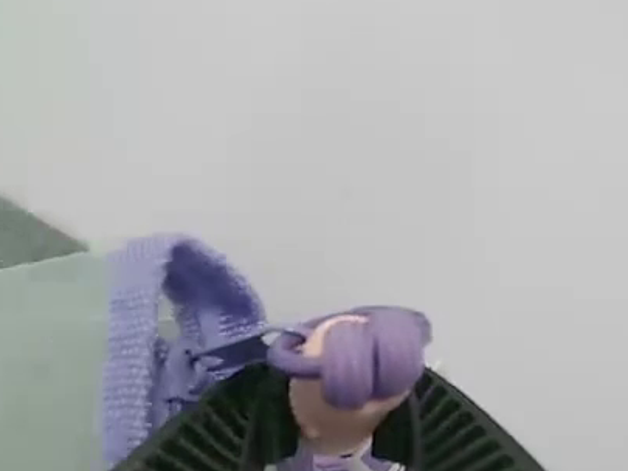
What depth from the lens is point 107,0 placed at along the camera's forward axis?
396 millimetres

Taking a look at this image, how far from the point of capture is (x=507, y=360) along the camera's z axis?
0.496 m

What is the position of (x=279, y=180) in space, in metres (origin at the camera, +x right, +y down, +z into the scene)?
(-0.021, -0.034, 0.441)

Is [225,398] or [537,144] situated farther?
[537,144]

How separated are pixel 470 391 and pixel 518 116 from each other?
8.50 inches

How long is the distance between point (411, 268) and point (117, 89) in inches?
8.36

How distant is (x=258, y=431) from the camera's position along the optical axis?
11.1 cm

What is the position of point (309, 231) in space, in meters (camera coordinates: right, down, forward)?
(-0.003, -0.003, 0.457)

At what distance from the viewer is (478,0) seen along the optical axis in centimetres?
37.7

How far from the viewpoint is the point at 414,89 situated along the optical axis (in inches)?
15.94

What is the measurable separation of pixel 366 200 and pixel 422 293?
8.1cm

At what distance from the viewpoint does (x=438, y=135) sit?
1.369 feet

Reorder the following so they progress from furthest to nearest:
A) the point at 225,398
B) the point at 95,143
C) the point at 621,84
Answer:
the point at 95,143
the point at 621,84
the point at 225,398

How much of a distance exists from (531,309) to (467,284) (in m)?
0.050

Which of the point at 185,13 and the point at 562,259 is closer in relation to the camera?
the point at 185,13

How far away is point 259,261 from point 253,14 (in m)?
0.159

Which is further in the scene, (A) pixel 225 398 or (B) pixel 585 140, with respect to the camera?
(B) pixel 585 140

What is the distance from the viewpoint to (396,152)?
1.395 ft

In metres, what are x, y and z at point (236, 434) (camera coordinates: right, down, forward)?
(-0.012, 0.030, 0.107)

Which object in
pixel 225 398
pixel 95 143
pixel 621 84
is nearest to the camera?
pixel 225 398

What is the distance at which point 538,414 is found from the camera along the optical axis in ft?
1.706

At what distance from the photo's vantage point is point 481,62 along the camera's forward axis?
0.393 metres

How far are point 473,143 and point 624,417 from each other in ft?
0.853
